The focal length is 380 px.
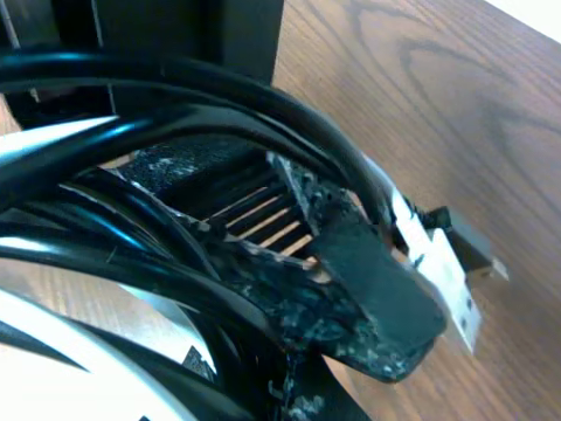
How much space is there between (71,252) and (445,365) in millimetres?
270

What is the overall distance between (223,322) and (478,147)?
326 mm

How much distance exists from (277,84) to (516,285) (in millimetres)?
279

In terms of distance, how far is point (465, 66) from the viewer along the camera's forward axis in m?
0.382

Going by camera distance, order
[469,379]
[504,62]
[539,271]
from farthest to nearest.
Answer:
[504,62]
[539,271]
[469,379]

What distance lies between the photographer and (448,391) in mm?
265

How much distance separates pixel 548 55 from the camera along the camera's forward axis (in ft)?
1.229

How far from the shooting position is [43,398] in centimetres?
29.1

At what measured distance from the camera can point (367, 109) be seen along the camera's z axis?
0.375 metres

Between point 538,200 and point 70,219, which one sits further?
point 538,200

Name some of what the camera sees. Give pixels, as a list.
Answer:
- plug [473, 248]

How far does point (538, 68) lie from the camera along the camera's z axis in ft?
1.213

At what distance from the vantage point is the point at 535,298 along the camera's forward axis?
28.4cm

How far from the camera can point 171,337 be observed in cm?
30.1

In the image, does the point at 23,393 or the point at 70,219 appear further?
the point at 23,393

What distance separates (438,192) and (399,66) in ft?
0.478

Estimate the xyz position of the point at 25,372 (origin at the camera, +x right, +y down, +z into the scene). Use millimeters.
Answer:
(-218, 139, 302)

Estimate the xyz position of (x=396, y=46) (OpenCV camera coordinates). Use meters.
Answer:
(0.120, -0.171, 0.405)
